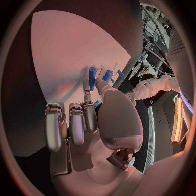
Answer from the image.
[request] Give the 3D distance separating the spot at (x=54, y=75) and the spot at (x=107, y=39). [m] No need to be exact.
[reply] They're about 0.12 meters apart.
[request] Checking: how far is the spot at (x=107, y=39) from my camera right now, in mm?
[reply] Somewhere near 91 millimeters.
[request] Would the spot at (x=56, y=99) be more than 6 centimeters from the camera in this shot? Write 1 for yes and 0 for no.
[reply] 1
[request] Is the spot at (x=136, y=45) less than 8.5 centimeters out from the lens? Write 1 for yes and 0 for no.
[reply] 0
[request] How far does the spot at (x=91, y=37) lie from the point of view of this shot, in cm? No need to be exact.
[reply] The depth is 7 centimeters.
